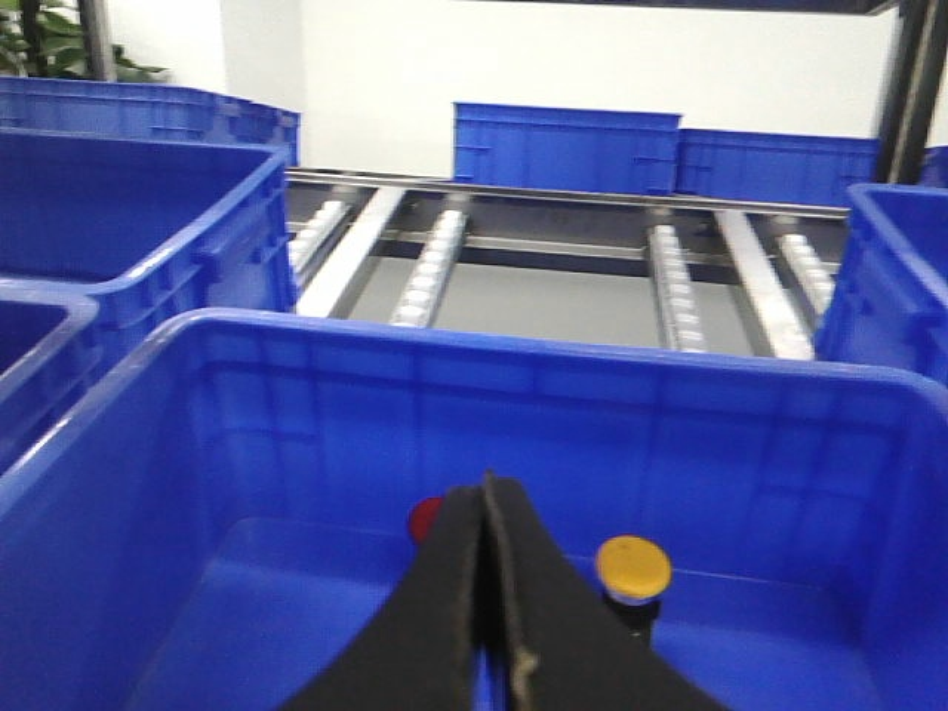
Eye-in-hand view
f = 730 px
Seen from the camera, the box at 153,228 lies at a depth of 77.4 cm.
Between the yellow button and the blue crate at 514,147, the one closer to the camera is the yellow button.
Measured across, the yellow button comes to 3.8 cm.
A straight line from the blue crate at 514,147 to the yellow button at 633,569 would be 116.3 cm long.
